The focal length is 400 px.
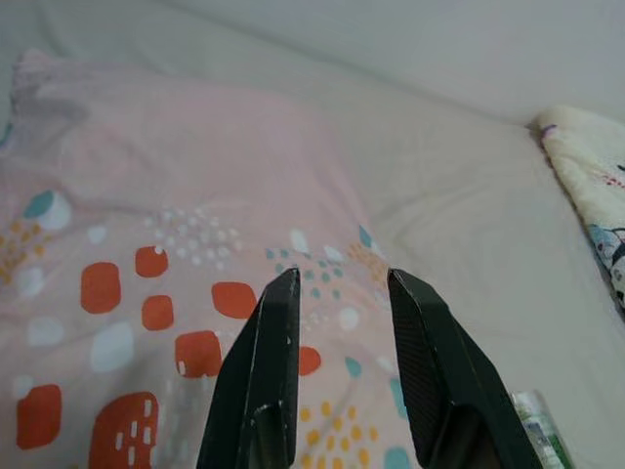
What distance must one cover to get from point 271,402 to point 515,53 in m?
0.97

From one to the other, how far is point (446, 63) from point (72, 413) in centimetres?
88.8

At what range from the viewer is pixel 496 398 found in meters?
0.07

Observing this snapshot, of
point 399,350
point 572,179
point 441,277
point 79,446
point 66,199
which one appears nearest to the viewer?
point 399,350

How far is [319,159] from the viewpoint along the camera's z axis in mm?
444

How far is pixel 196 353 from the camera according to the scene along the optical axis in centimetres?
24.2

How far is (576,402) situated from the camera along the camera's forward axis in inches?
19.60

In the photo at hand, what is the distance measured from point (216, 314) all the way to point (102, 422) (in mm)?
85

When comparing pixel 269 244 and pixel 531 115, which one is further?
pixel 531 115

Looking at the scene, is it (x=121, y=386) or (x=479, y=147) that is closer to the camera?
(x=121, y=386)

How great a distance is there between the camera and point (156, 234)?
28.7 centimetres

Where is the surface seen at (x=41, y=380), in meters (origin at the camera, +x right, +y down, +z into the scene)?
(-0.155, 0.087, 0.224)

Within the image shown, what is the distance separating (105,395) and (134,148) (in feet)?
0.67

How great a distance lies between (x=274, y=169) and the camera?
388mm

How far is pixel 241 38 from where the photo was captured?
0.81 m

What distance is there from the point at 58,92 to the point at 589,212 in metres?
0.90

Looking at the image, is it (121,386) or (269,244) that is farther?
(269,244)

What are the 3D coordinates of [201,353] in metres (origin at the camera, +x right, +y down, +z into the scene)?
(-0.069, 0.077, 0.243)

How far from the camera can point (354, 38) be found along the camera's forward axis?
0.83 meters

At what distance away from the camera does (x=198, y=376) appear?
234mm

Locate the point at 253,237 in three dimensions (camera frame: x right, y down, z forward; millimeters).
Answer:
(-47, 7, 311)

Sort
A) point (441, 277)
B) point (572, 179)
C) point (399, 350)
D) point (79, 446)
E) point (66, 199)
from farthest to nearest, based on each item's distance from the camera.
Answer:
point (572, 179) > point (441, 277) > point (66, 199) > point (79, 446) > point (399, 350)

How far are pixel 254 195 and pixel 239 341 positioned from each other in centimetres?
27.4
